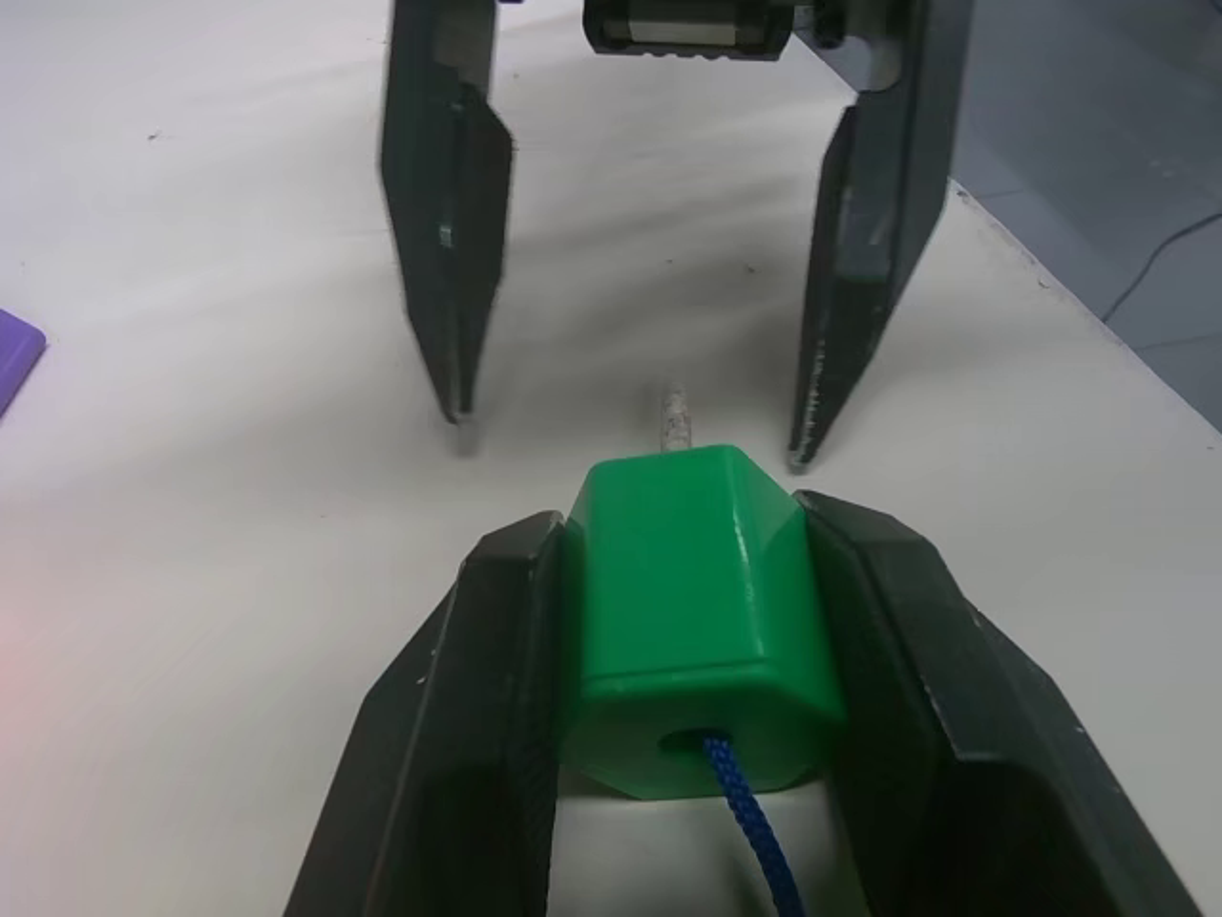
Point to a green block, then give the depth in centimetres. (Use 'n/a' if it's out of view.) [699, 610], 7 cm
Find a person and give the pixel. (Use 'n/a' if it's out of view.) n/a
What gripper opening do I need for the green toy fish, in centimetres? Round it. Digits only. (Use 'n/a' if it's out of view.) n/a
